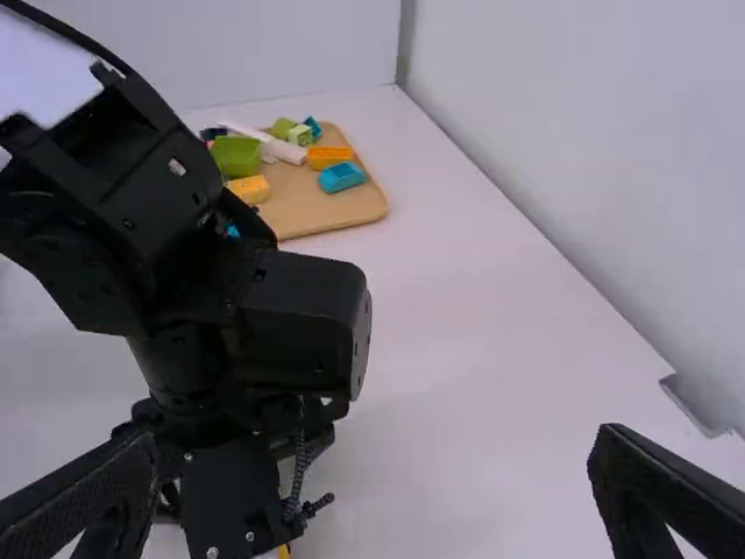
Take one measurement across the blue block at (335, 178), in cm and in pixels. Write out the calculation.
Actual size ~ 6.2 cm
Endpoints: (319, 184), (361, 170)
Apparent size = sqrt((361 - 319)**2 + (184 - 170)**2) = 44 px
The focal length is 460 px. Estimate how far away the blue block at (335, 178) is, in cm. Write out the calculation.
Distance from the camera = focal length * actual size / apparent size = 460 * 6.2 / 44 = 64.8 cm
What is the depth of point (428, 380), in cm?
44.2
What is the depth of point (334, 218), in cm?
60.1
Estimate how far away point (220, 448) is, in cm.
26.8
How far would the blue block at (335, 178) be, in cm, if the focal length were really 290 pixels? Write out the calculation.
Distance from the camera = focal length * actual size / apparent size = 290 * 6.2 / 44 = 40.9 cm
